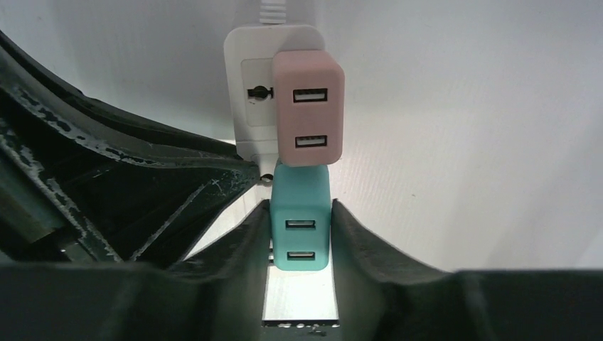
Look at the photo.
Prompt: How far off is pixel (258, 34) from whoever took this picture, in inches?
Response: That's 5.5 in.

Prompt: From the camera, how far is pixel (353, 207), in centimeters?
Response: The depth is 22.7 cm.

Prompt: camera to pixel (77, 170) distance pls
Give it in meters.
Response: 0.090 m or so.

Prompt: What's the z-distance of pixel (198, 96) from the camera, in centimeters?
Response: Looks like 17.9 cm.

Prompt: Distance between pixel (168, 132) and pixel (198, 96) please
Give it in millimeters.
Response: ~48 mm

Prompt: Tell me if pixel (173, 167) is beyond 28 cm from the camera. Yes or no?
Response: no

